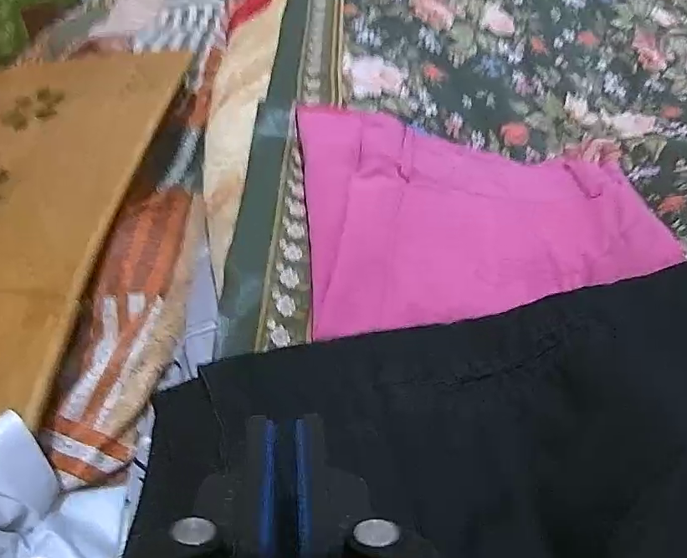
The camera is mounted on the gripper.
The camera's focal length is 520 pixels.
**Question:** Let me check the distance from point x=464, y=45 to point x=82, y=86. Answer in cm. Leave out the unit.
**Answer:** 40.4

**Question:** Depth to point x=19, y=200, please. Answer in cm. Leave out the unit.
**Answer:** 37.5

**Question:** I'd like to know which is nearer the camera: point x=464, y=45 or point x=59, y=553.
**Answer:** point x=59, y=553

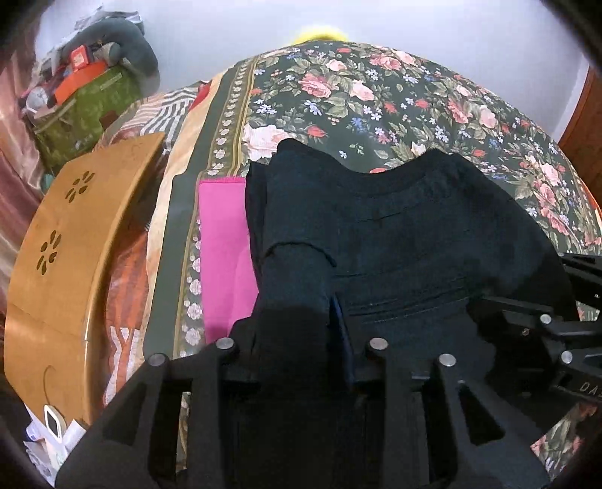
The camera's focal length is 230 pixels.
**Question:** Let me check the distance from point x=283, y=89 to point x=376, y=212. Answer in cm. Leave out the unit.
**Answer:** 22.8

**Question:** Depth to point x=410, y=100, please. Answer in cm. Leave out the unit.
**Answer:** 28.4

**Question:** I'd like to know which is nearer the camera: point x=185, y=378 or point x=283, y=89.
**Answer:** point x=185, y=378

